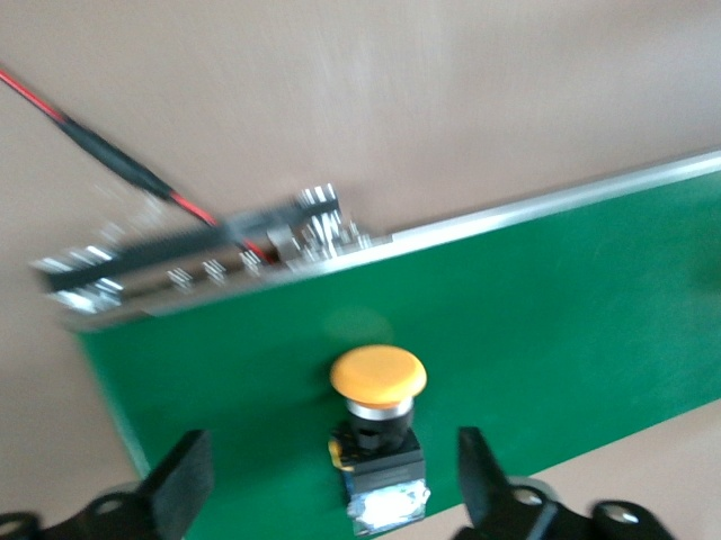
What's the distance from my viewpoint to the yellow-orange-capped button? No need to be exact. -> 0.19 m.
Tell me if the yellow-orange-capped button would slide into a 0.01 m opening without touching the sides. -> No.
Next: overall length of the yellow-orange-capped button. No need to be exact. -> 0.04 m.
